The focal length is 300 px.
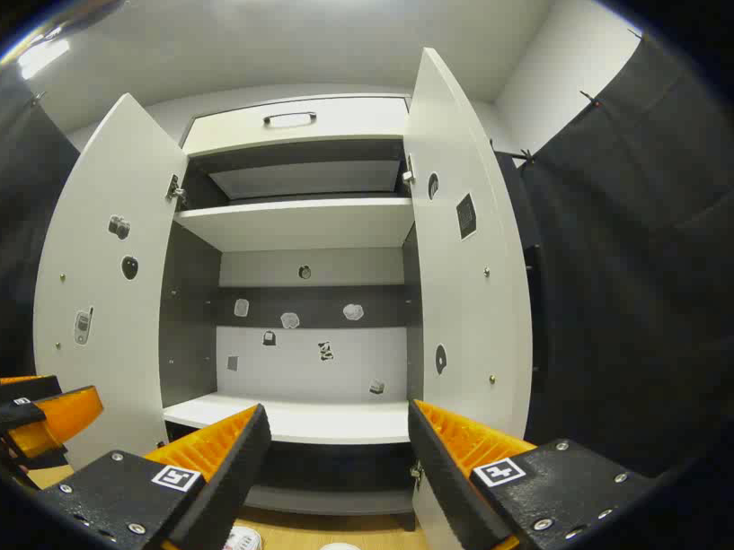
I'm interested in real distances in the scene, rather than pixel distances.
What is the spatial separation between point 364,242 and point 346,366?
36.7 cm

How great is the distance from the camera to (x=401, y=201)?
0.53 metres

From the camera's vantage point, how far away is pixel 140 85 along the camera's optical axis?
1.27 meters

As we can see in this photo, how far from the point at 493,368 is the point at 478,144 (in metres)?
0.22

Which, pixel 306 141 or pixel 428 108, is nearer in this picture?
pixel 428 108

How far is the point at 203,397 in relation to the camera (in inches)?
22.40

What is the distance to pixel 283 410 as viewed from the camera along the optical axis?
1.820ft

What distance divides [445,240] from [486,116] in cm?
218.7

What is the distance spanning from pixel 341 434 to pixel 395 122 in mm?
696

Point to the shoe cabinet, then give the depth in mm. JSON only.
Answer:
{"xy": [296, 227], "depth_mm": 610}

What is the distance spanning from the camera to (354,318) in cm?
73.5

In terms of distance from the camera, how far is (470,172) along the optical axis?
25.4 centimetres

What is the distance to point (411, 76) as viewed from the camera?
1699mm

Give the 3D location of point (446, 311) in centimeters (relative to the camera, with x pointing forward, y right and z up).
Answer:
(34.4, 9.8, -5.1)

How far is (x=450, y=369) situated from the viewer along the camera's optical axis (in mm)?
313

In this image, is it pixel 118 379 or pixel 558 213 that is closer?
pixel 118 379

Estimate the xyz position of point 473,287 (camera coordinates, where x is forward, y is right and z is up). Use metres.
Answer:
(0.264, 0.104, -0.014)

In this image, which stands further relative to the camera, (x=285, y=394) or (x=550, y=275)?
(x=550, y=275)
